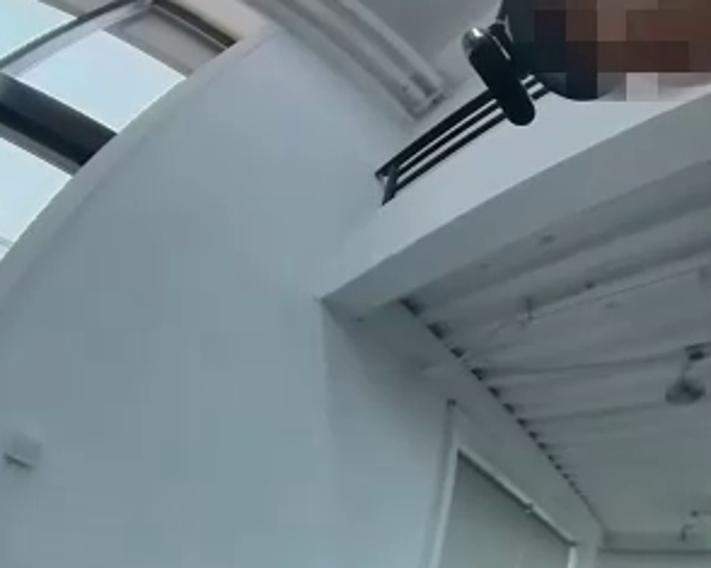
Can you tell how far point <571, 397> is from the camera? 2.60 metres or so.
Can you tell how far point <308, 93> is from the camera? 2.82 metres or so.
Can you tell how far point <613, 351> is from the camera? 2.17 metres or so.
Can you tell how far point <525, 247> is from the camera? 1.88 metres or so.
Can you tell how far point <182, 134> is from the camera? 1.81 metres or so.
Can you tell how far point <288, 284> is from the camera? 1.87 metres or so.
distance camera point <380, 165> Estimated at 3.09 metres.
